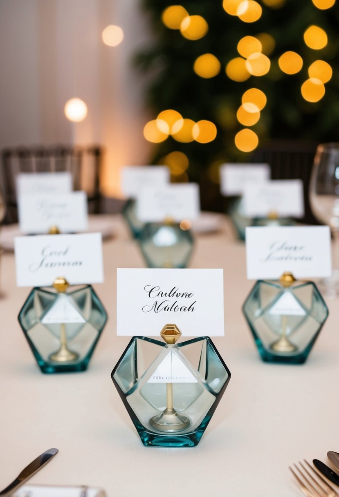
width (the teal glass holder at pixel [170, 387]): 0.10 m
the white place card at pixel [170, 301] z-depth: 0.72 m
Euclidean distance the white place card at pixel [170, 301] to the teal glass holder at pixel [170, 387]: 0.07 m
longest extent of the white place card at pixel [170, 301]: 0.09 m
